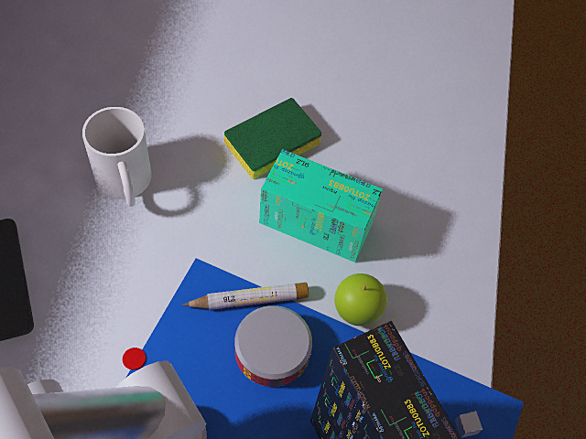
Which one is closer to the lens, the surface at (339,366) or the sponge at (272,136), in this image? Looks like the surface at (339,366).
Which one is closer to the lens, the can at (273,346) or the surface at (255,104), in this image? Looks like the can at (273,346).
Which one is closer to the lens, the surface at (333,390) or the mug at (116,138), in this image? Looks like the surface at (333,390).
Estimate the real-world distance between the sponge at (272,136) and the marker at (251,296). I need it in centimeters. My estimate is 22.2 cm.
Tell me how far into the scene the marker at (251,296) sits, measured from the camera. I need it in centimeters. Somewhere near 90.1 cm.
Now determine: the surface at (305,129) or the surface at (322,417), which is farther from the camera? The surface at (305,129), by depth.
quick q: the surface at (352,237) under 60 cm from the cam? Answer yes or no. no
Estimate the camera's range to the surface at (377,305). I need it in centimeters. That's 87.3 cm.
